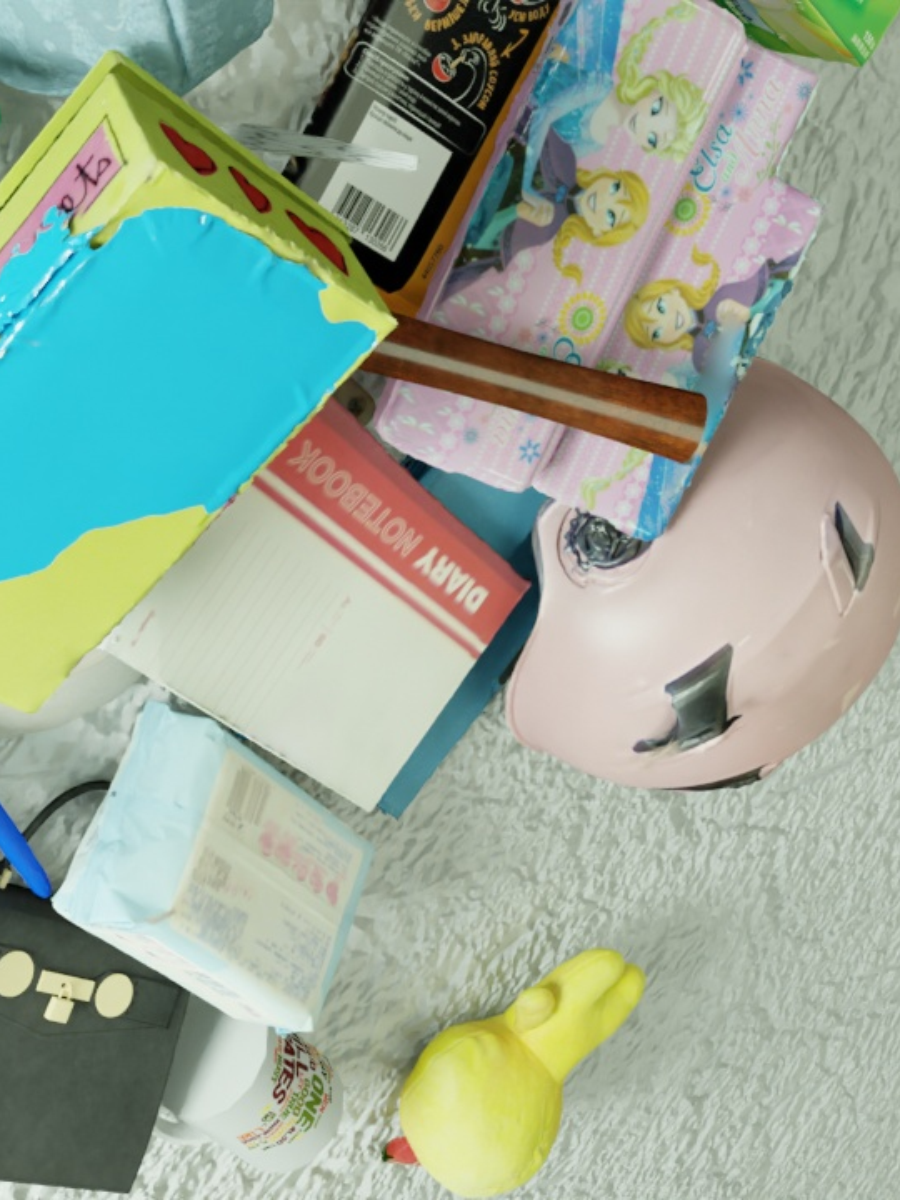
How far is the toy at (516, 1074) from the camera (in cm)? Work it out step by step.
Edges: (602, 948), (456, 1194)
True span ≈ 18.8 cm
Span in the image = √((602 - 456)² + (1194 - 948)²) = 286 px
Focal length ≈ 1530 px
Depth = focal length · true span / span in the image = 1530 · 18.8 / 286 = 100.6 cm
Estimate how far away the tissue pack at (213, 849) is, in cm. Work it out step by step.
Edges: (96, 810), (349, 927)
True span ≈ 14.2 cm
Span in the image = √((349 - 96)² + (927 - 810)²) = 279 px
Depth = focal length · true span / span in the image = 1530 · 14.2 / 279 = 77.9 cm
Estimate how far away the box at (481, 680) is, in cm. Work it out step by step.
Edges: (428, 466), (398, 817)
True span ≈ 19.0 cm
Span in the image = √((428 - 398)² + (817 - 466)²) = 352 px
Depth = focal length · true span / span in the image = 1530 · 19.0 / 352 = 82.6 cm
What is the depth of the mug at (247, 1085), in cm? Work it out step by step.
Edges: (171, 1064), (338, 1126)
True span ≈ 10.1 cm
Span in the image = √((338 - 171)² + (1126 - 1064)²) = 178 px
Depth = focal length · true span / span in the image = 1530 · 10.1 / 178 = 86.8 cm
